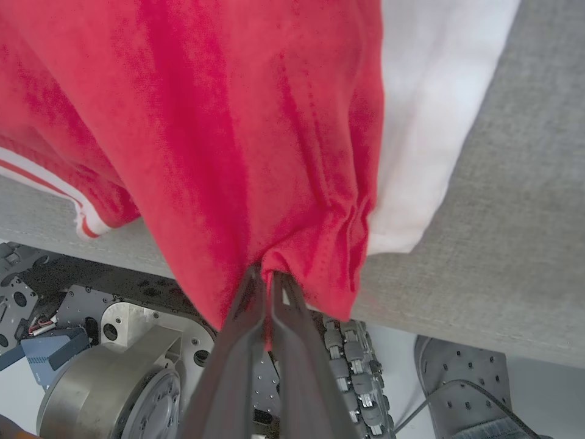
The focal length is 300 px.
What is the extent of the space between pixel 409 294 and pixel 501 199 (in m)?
0.044

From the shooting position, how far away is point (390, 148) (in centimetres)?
9.5

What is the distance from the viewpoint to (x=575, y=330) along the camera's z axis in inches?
4.40

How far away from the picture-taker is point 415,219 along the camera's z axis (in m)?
0.102

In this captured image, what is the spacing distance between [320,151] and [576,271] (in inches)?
3.73

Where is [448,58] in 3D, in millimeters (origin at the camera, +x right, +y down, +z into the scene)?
(45, -46, 90)

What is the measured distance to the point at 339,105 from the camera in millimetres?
85

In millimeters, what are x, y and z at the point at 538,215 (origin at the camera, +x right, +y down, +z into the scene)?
(78, -1, 102)

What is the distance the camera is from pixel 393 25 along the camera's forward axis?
84mm

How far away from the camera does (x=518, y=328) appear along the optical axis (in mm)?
115

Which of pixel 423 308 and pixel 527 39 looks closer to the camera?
pixel 527 39

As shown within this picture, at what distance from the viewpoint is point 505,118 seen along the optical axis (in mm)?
94

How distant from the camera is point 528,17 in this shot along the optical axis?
3.29 inches

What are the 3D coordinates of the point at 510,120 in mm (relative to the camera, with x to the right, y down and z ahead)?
(64, -29, 94)

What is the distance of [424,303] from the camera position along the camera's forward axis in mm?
118

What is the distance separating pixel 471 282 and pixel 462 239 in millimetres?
17

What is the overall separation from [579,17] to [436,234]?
70mm

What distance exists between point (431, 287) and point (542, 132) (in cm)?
6.0

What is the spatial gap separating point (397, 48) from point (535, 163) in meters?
0.055
